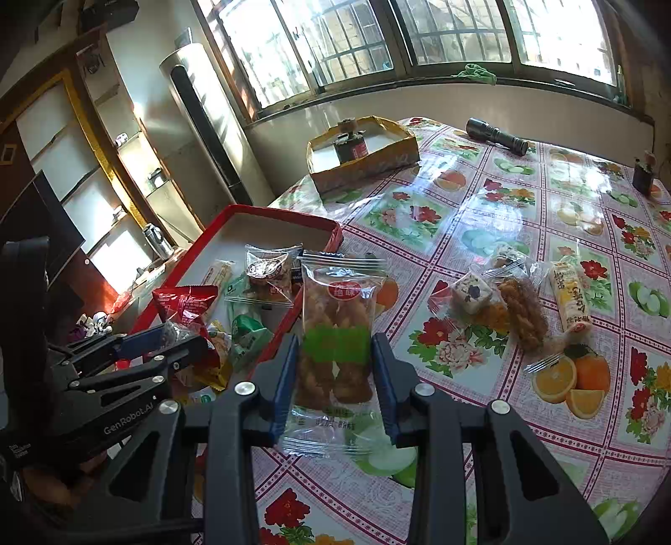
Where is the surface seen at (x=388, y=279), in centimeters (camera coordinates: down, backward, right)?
(0.4, -26.9, 5.9)

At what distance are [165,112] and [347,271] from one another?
2207mm

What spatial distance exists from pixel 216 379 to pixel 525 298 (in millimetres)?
296

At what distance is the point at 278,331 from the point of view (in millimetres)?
219

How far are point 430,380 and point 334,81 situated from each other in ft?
6.066

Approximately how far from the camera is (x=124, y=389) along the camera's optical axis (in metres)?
0.088

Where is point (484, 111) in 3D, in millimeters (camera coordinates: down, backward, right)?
(-754, -850, 693)

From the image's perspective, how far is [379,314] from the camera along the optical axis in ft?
0.809

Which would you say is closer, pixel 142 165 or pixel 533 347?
pixel 533 347

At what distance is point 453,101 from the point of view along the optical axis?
908mm

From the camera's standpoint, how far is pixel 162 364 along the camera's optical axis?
122mm

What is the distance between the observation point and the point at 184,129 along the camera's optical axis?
5.058ft

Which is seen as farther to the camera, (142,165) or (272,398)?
(142,165)

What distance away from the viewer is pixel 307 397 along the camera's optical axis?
11.1 cm

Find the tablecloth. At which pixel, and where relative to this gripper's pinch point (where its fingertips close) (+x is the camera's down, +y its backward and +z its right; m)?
(482, 210), offset (-0.129, -0.178, 0.207)

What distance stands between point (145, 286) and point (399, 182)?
5.929 feet

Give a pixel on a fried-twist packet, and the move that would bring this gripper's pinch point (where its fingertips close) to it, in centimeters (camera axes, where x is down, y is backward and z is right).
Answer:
(338,331), offset (-1.1, 1.3, 0.1)

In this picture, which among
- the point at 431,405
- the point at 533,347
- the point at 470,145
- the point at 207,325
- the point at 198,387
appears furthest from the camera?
the point at 470,145

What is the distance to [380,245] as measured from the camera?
29.8 centimetres
